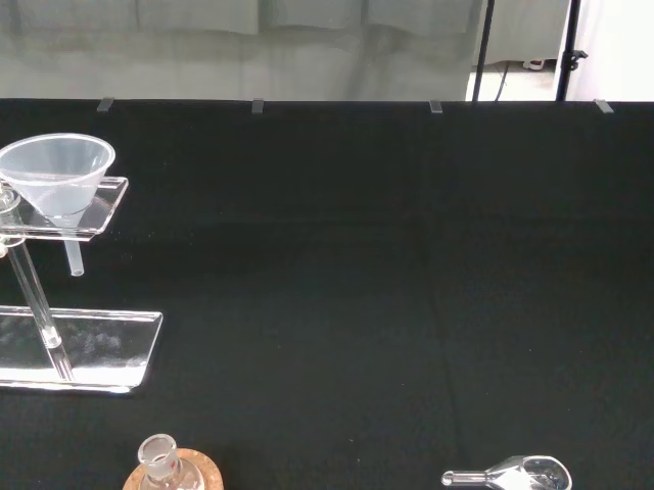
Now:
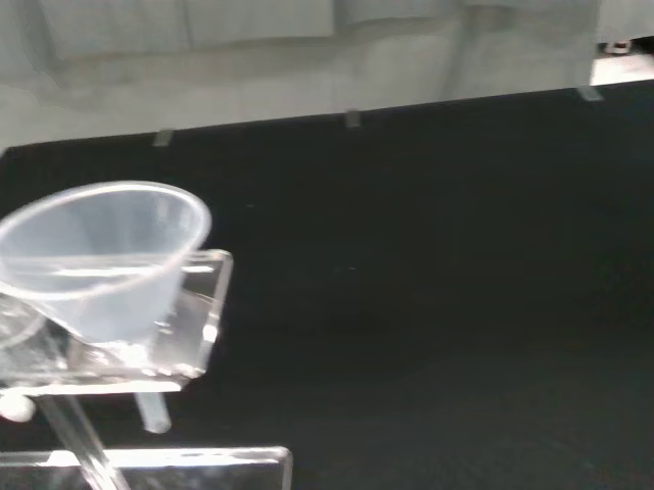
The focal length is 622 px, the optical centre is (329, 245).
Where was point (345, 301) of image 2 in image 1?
[220, 235]
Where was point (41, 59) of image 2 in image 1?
[8, 25]
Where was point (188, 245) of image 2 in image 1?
[101, 169]
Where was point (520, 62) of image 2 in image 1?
[410, 77]
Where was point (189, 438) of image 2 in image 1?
[99, 306]
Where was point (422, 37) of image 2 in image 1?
[332, 47]
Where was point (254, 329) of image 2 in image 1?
[154, 246]
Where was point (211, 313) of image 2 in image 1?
[111, 210]
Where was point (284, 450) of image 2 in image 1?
[159, 314]
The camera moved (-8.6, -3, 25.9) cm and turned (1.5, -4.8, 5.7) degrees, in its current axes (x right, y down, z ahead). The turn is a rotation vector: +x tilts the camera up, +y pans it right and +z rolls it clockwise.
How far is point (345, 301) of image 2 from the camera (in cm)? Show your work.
Match in image 1: (220, 235)
Lens distortion: small
Without the rotation = (220, 235) rotated by (-1.5, 4.8, -5.7) degrees = (273, 259)
Shift in x = 273 - 345 = -72 px
Pixels from centre = 273 - 329 = -56 px
Depth = (focal length * move right - pixels from centre * move ahead) / shift = (622 * (-8.6) - (-56) * 25.9) / (-72) = (-5349.2 - (-1450.4)) / (-72) = -3898.8 / (-72) = 54.2 cm
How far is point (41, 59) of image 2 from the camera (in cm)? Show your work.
Match in image 1: (8, 25)
Lens distortion: small
Without the rotation = (8, 25) rotated by (-1.5, 4.8, -5.7) degrees = (55, 80)
Shift in y = 80 - 59 = 21 px
Pixels from centre = 80 - 245 = -165 px
Depth = (focal length * move down - pixels from centre * move ahead) / shift = (622 * (-3) - (-165) * 25.9) / 21 = (-1866 - (-4273.5)) / 21 = 2407.5 / 21 = 114.6 cm
